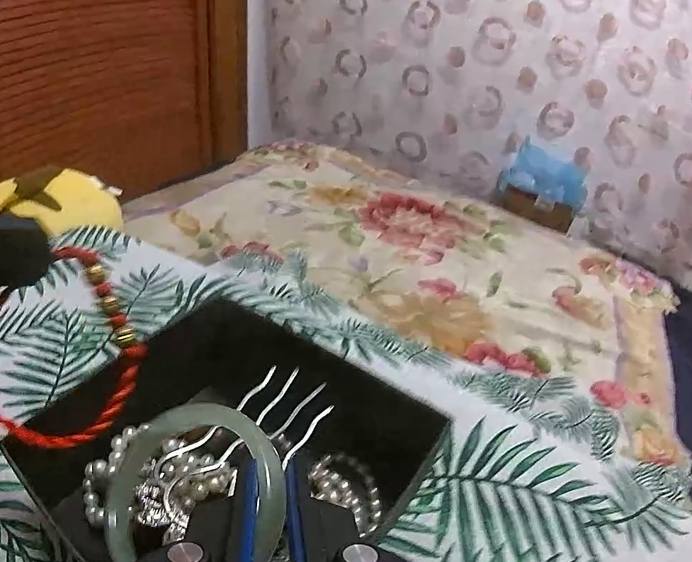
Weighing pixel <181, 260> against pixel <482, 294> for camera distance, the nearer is pixel <181, 260>.
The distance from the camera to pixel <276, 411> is 19.2 cm.
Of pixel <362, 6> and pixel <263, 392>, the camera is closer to pixel <263, 392>.
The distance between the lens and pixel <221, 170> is 122.5 cm.
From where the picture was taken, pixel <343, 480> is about 18.1 cm away.
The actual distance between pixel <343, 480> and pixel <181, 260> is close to 22.9 cm.
